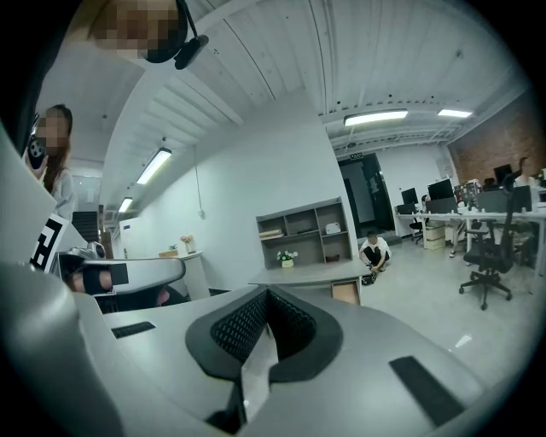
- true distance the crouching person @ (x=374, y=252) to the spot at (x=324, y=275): 5.3 feet
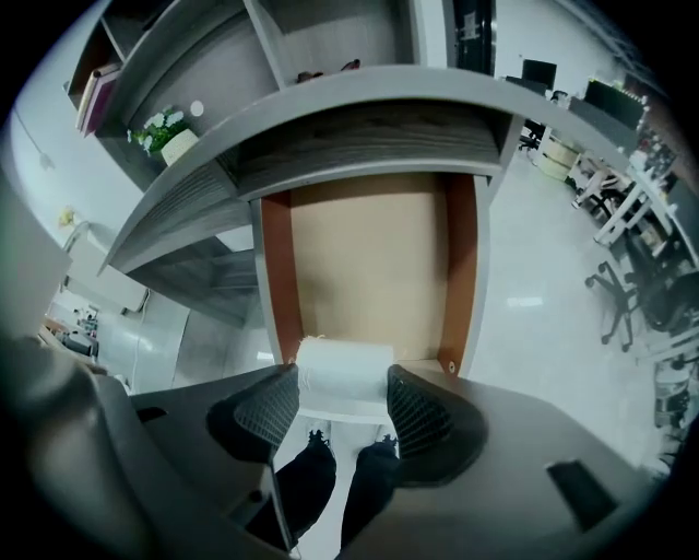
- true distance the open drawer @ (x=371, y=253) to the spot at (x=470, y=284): 0.3 feet
